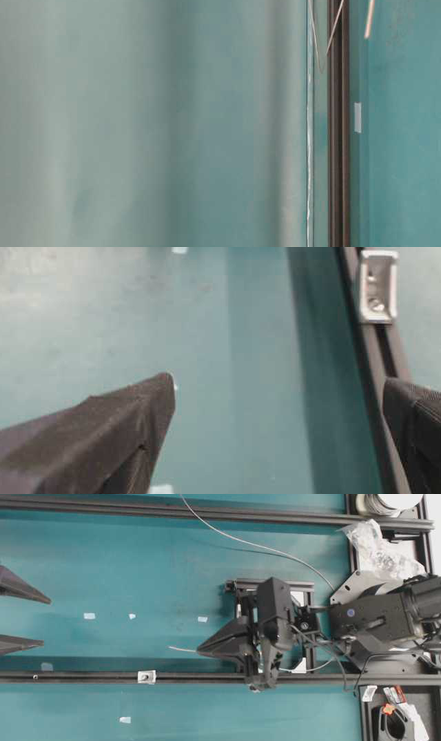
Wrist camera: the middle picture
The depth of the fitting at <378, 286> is 13.3 inches.
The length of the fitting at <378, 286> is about 1.5 inches.
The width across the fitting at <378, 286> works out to 0.8 inches.
